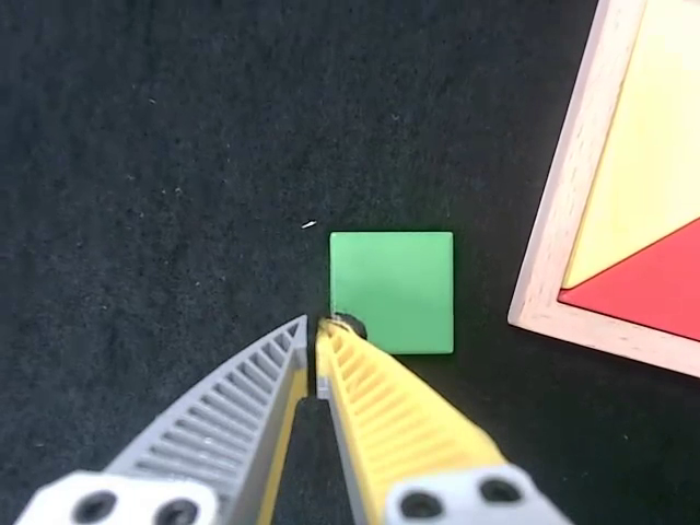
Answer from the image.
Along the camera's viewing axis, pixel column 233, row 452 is 8.5 centimetres out.
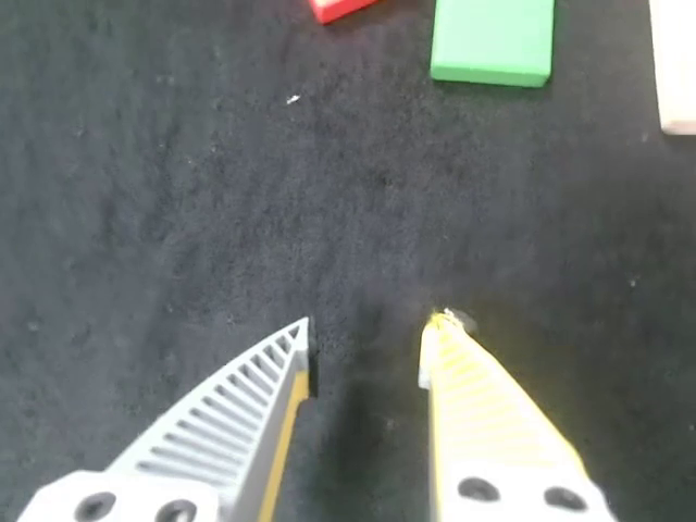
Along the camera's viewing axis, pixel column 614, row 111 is 15.2 centimetres out.
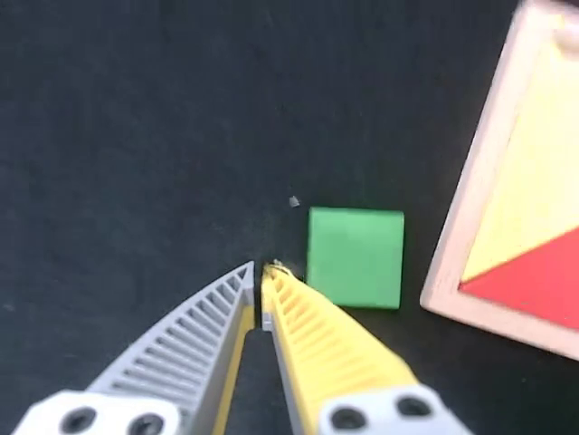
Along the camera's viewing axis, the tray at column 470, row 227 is 16.1 centimetres out.
